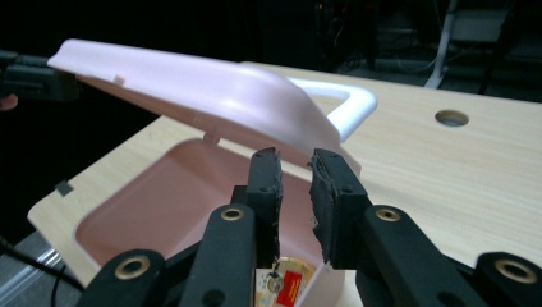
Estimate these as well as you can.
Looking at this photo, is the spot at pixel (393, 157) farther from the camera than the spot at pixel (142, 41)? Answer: No.
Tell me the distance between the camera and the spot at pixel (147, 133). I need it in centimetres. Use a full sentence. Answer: The spot at pixel (147, 133) appears at a camera distance of 59.7 cm.
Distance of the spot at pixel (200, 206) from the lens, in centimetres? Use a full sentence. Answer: In this image, the depth of the spot at pixel (200, 206) is roughly 38.2 cm.
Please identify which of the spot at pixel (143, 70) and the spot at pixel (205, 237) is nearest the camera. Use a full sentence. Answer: In this photo, of the spot at pixel (143, 70) and the spot at pixel (205, 237), the one closer to the camera is the spot at pixel (205, 237).
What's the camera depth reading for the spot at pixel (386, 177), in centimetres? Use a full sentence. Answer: The camera is separated from the spot at pixel (386, 177) by 39.7 cm.
